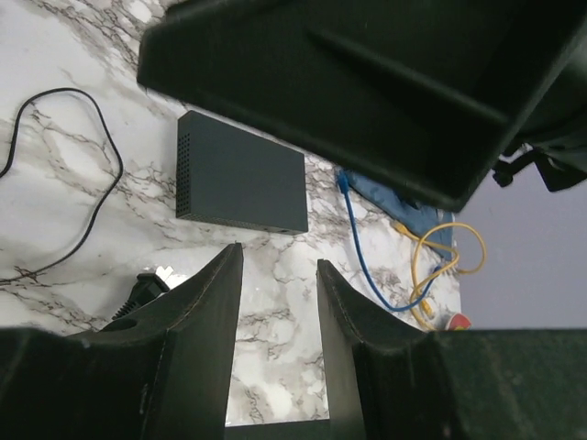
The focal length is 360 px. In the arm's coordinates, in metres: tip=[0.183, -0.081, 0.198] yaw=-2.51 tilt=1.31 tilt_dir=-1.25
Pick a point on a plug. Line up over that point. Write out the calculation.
Plug: pixel (149, 286)
Where the gripper would land: (104, 298)
Offset right in the picture ~ 0.024 m
Offset up in the picture ~ 0.009 m
Picture right, in the arm's axes = (cos(yaw), sin(yaw)) = (cos(-2.51), sin(-2.51)) = (-0.807, -0.590)
Picture up, in the arm's axes = (-sin(yaw), cos(yaw)) = (0.590, -0.807)
Move = offset right * picture right + offset up * picture up = 0.024 * (-0.807, -0.590) + 0.009 * (0.590, -0.807) = (-0.014, -0.021) m
New position = tip + move = (0.183, -0.081) + (-0.014, -0.021) = (0.169, -0.102) m
Length of the move = sqrt((-0.014)**2 + (-0.021)**2) = 0.025 m
Lined up before the move (within 0.02 m)? 0.025 >= 0.02, so no
